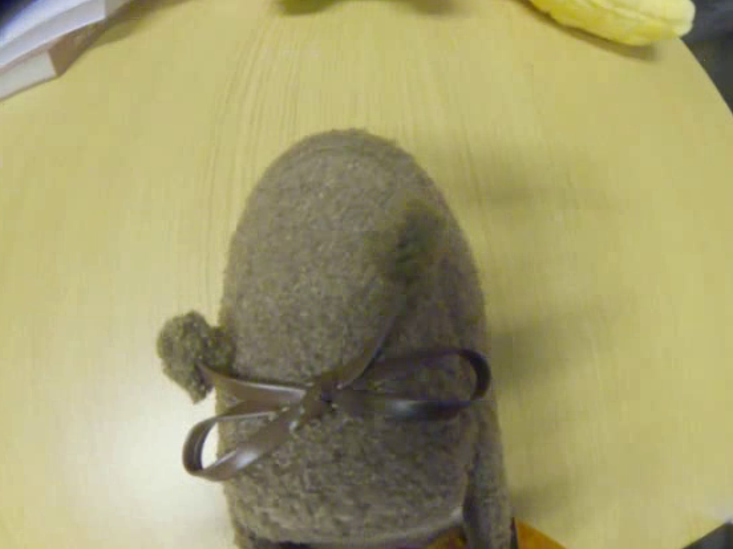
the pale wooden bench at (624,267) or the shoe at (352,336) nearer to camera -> shoe
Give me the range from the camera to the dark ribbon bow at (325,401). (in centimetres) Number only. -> 10
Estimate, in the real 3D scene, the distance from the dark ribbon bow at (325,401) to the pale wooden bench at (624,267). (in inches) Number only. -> 7
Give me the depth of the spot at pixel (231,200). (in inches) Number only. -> 8
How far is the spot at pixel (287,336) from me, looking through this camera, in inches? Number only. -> 4
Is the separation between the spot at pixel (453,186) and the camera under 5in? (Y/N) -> N.
